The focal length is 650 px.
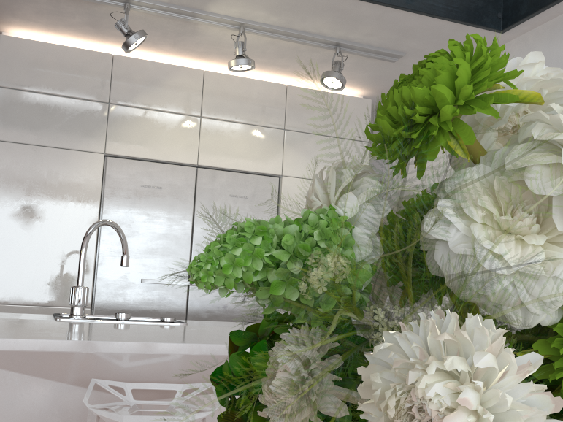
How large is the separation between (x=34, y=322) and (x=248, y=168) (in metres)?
2.14

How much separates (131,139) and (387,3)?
1706mm

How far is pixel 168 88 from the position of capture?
13.3ft

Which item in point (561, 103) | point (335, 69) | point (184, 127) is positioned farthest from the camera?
point (184, 127)

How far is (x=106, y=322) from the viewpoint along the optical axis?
94.6 inches

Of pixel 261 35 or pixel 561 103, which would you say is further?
pixel 261 35

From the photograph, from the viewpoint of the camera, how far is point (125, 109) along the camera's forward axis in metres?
3.94

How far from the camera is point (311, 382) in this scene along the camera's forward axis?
0.30m

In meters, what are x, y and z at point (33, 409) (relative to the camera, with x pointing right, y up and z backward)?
(-0.73, -0.58, -1.89)

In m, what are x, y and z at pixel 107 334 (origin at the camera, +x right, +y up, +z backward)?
(-0.56, -0.40, -2.07)

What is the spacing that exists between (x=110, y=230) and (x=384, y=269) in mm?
3710

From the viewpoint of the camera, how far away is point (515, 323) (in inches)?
10.5

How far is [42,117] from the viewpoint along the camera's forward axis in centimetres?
377

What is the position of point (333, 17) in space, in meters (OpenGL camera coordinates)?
(0.27, 1.02, -3.42)

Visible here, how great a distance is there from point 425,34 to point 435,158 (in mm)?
3486

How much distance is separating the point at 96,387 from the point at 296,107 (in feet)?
9.01

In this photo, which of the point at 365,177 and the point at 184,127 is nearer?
the point at 365,177

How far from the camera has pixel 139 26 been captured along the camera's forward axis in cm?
369

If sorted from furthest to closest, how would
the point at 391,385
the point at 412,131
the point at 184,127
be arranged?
the point at 184,127 → the point at 412,131 → the point at 391,385

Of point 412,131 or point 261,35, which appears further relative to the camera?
point 261,35

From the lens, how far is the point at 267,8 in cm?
336

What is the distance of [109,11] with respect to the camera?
11.5 ft

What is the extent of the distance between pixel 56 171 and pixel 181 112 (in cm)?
84
